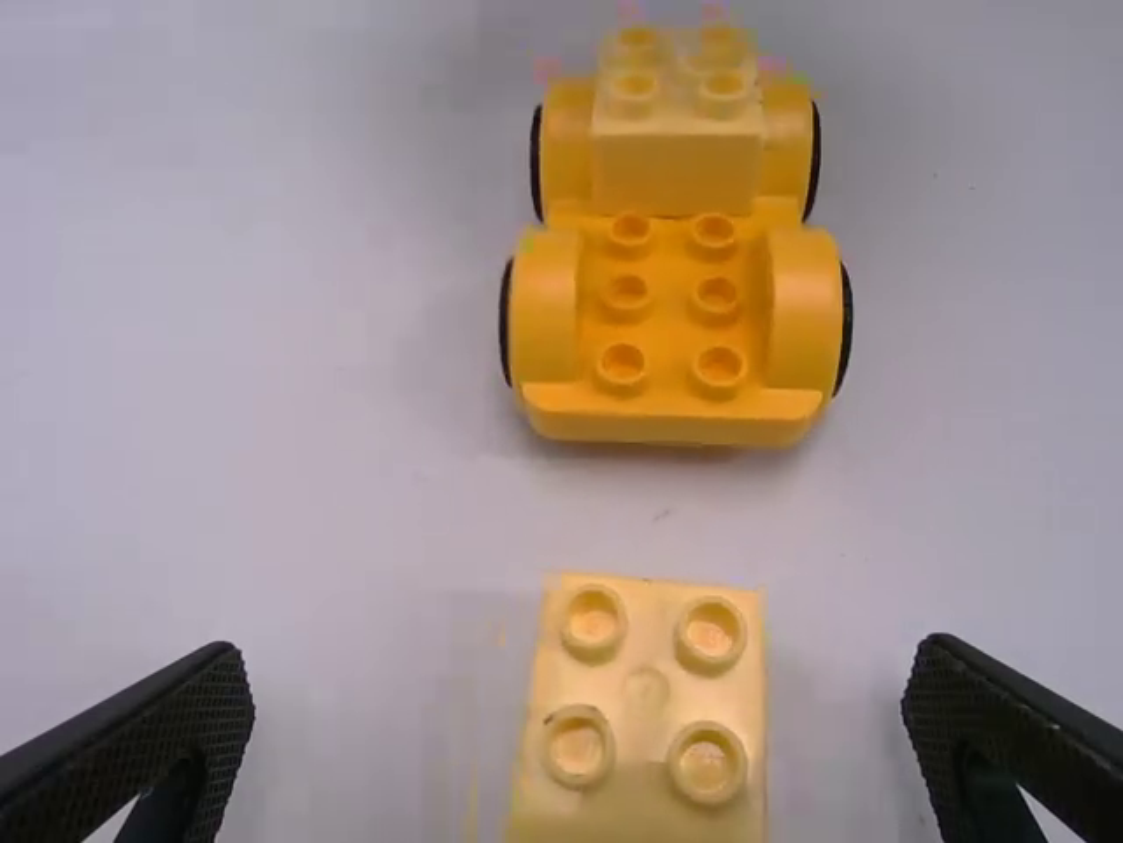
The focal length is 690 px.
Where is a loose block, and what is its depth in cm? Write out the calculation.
Position in the image: (644, 712)
Opposite edges: (527, 707), (765, 707)
Size in pixels = 765 - 527 = 238 px
Actual size: about 3.2 cm
Depth = focal length * actual size / size in pixels = 690 * 3.2 / 238 = 9.3 cm
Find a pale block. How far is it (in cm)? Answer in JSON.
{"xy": [674, 148], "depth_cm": 12.7}
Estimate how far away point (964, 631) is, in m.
0.113
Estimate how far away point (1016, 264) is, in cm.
15.4
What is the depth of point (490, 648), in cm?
11.6
